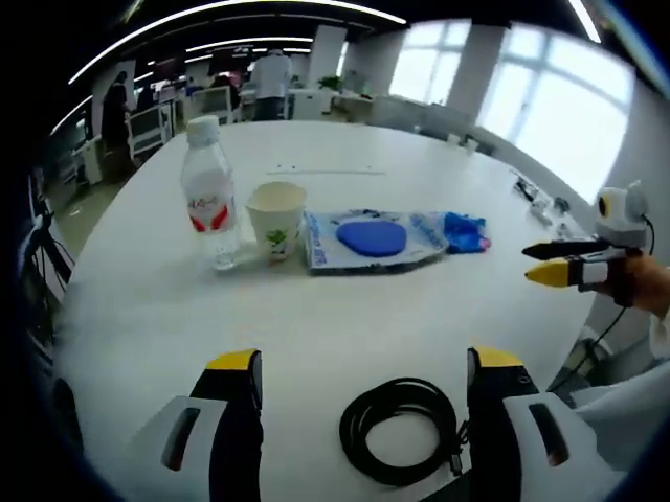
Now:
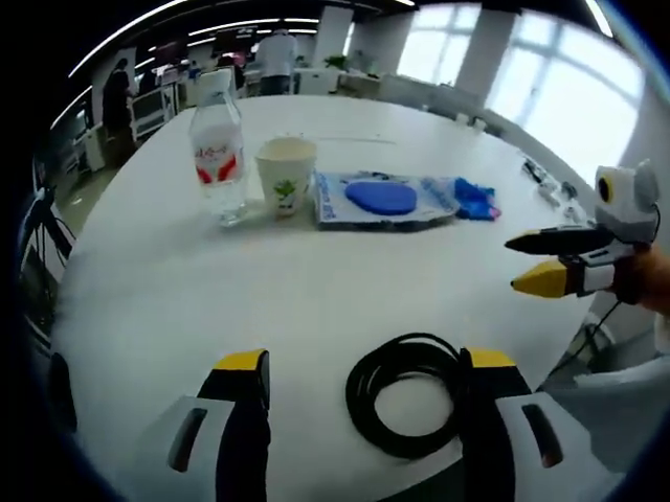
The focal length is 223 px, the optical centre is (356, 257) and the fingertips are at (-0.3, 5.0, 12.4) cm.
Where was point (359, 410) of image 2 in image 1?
[352, 445]
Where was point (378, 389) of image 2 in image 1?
[369, 426]
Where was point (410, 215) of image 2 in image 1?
[400, 257]
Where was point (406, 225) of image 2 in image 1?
[396, 267]
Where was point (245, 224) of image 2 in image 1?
[239, 268]
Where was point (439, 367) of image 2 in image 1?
[426, 406]
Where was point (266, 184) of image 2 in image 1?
[258, 232]
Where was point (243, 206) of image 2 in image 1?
[237, 250]
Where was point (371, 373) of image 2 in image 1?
[362, 413]
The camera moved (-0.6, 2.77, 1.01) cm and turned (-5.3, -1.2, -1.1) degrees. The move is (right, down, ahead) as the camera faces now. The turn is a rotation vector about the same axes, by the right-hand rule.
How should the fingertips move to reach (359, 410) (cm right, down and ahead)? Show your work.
Same point in image 1: (352, 445)
Lens distortion: too large to triangulate
Estimated depth ≈ 13.5 cm
Right of the camera ≈ 0.2 cm
Down from the camera ≈ 11.2 cm
From the fingertips = (right, down, depth) - fingertips = (0.2, 11.2, 13.5) - (-0.3, 5.0, 12.4) = (0.5, 6.2, 1.1) cm
Would closing now pinch that exact spot? no
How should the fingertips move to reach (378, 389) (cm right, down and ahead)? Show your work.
Same point in image 1: (369, 426)
Lens distortion: too large to triangulate
Estimated depth ≈ 14.9 cm
Right of the camera ≈ 1.7 cm
Down from the camera ≈ 10.1 cm
From the fingertips = (right, down, depth) - fingertips = (1.7, 10.1, 14.9) - (-0.3, 5.0, 12.4) = (2.0, 5.1, 2.5) cm
Would closing now pinch that exact spot? no
